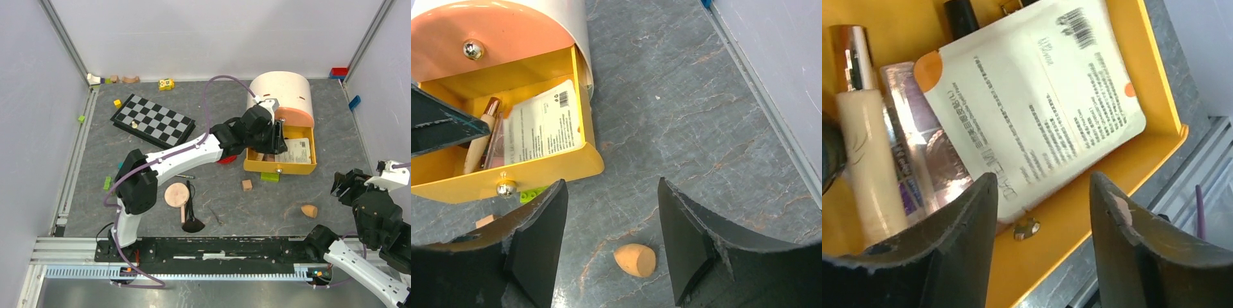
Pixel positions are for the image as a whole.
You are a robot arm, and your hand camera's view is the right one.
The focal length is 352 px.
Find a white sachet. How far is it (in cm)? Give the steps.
Pixel: (1038, 94)
Endpoints: (953, 145), (1123, 63)
Size in the image = √((1123 − 953)² + (145 − 63)²) = 189 px
Physical size ≈ 11.2 cm
Depth = focal length × physical size / size in the image = 352 × 11.2 / 189 = 20.9 cm
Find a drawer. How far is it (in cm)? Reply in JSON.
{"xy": [1078, 221], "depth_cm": 18.5}
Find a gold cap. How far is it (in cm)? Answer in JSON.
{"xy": [852, 59], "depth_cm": 15.1}
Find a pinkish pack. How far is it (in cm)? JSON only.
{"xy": [929, 144], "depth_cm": 17.9}
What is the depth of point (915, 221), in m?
0.18
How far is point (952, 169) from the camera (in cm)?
18.7
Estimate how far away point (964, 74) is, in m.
0.18
